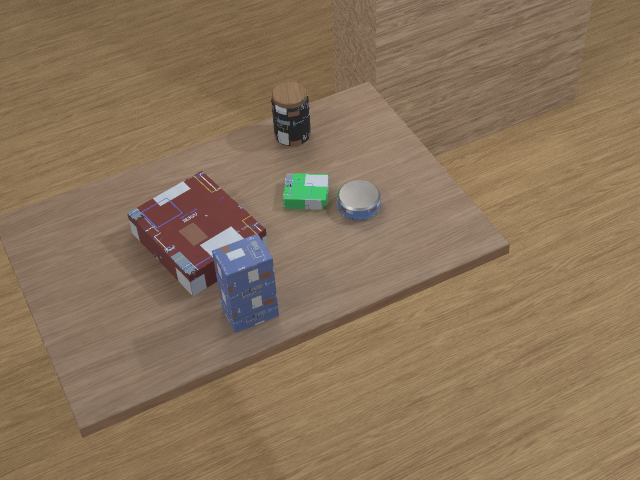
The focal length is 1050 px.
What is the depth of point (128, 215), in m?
2.02
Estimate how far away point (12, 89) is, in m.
3.69
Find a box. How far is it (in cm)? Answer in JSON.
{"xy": [306, 191], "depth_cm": 208.3}
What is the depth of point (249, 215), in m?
2.00
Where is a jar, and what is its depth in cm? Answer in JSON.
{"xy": [291, 114], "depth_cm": 214.1}
